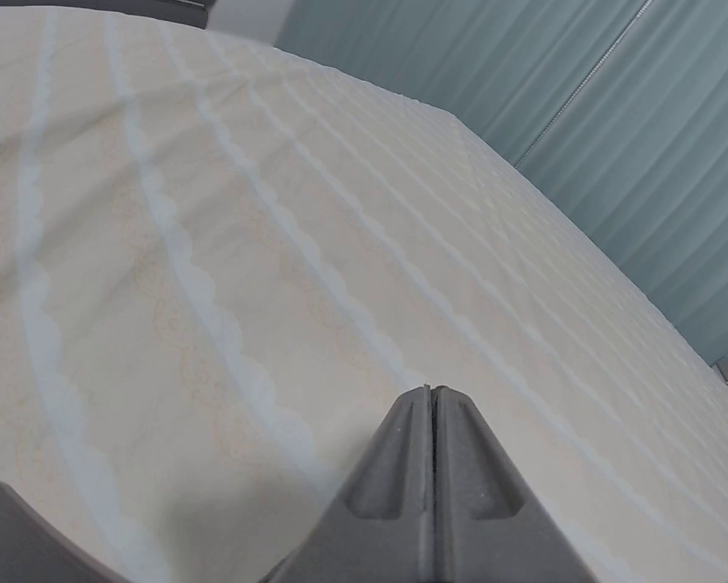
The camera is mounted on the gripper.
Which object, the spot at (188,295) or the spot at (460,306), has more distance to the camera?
spot at (460,306)
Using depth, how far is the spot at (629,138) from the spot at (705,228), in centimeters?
48
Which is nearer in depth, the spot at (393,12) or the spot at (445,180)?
spot at (445,180)
